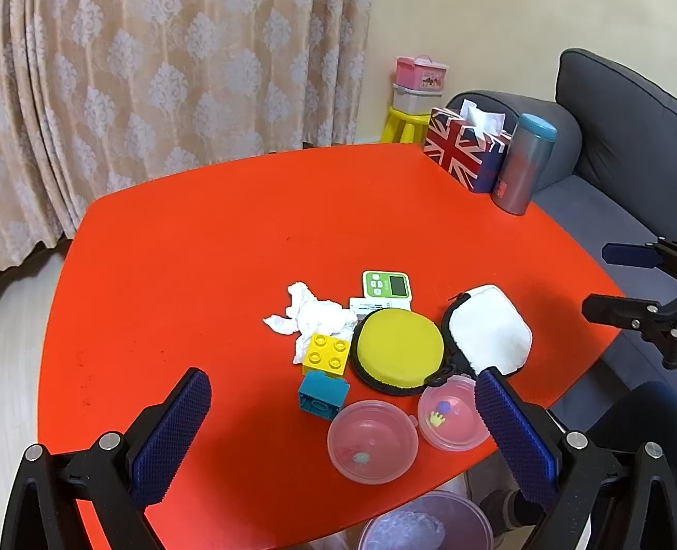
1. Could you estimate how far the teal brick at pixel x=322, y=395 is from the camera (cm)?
20.3 cm
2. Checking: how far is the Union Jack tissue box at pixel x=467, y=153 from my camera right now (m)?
0.472 m
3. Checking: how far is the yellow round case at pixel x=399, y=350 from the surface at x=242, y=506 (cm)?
16.6 cm
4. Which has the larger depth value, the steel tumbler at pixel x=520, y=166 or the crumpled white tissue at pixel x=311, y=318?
the steel tumbler
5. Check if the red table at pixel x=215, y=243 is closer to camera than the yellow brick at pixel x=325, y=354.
no
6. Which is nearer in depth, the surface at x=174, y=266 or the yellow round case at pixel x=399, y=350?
the yellow round case at pixel x=399, y=350
